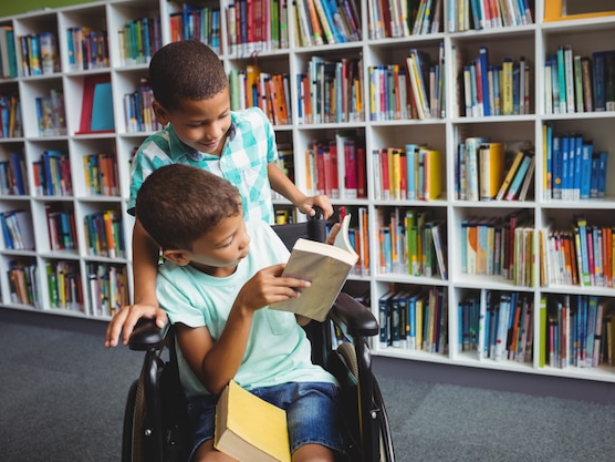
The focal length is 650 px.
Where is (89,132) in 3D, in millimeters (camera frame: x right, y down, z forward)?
(-1240, -559, 3666)

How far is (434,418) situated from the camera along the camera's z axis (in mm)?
2548

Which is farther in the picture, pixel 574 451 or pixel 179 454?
pixel 574 451

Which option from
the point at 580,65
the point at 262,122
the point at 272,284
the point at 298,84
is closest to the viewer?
the point at 272,284

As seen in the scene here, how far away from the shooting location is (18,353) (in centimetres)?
354

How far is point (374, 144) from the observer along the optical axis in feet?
9.59

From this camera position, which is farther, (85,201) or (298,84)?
(85,201)

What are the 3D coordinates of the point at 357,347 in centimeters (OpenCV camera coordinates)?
(10, 23, 127)

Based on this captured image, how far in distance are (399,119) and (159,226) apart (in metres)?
1.79

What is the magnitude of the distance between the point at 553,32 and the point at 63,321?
313cm

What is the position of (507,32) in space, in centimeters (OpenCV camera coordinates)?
(79, -78, 256)

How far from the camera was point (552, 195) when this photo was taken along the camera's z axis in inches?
103

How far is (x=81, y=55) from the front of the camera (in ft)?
11.8

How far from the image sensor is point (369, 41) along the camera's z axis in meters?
2.79

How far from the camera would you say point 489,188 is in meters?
2.69

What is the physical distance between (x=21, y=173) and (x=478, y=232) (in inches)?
109

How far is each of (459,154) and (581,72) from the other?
560 mm

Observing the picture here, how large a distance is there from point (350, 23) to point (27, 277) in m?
2.54

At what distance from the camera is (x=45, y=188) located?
3.86 m

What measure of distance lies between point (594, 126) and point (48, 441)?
2535mm

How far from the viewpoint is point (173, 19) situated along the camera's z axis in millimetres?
3307

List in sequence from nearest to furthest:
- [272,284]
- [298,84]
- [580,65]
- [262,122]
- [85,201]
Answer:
1. [272,284]
2. [262,122]
3. [580,65]
4. [298,84]
5. [85,201]

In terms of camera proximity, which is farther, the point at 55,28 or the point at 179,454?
the point at 55,28
